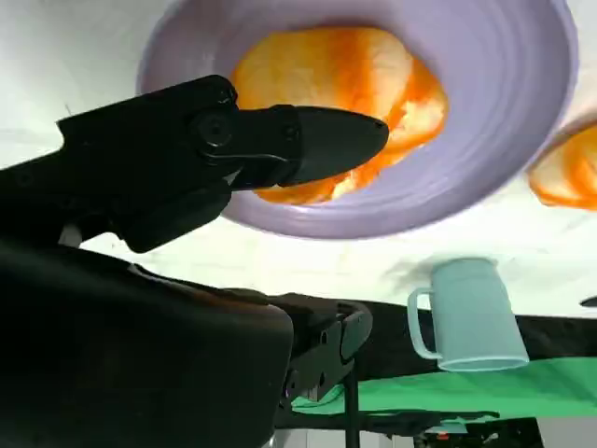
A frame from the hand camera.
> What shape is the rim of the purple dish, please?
Rounded, like an oval
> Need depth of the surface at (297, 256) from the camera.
It's roughly 36.2 cm from the lens.
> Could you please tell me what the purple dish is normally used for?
Holding or serving food
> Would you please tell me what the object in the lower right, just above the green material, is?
It is a light blue mug with a handle.
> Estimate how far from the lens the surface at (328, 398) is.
Somewhere near 68.2 cm.
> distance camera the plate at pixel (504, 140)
Roughly 19.7 cm.
